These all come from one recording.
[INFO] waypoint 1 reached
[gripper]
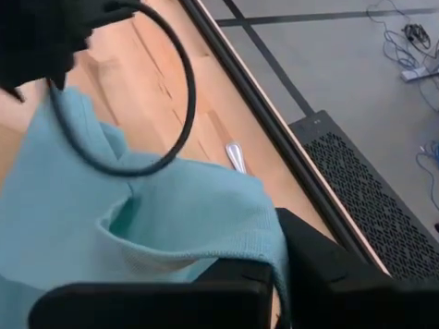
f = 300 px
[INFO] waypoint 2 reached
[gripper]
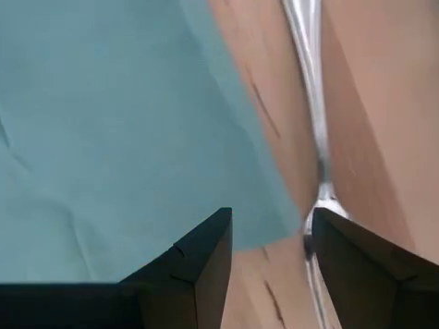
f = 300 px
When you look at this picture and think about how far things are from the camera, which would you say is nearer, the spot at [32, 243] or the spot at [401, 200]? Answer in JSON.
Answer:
{"value": "spot at [401, 200]"}
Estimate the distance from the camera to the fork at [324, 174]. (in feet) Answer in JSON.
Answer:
{"value_ft": 0.5}
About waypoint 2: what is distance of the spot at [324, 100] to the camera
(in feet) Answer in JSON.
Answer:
{"value_ft": 0.5}
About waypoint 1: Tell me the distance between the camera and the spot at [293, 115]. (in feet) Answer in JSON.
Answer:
{"value_ft": 5.2}
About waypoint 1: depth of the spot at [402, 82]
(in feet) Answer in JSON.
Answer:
{"value_ft": 6.7}
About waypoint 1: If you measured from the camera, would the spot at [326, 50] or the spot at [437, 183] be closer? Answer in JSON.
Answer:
{"value": "spot at [437, 183]"}
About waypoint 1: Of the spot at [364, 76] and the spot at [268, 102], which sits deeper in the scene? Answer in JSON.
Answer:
{"value": "spot at [364, 76]"}
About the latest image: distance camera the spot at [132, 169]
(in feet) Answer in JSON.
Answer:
{"value_ft": 0.5}
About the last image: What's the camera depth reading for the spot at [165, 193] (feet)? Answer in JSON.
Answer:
{"value_ft": 0.5}
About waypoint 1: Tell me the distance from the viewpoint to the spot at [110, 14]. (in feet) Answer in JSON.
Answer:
{"value_ft": 0.7}
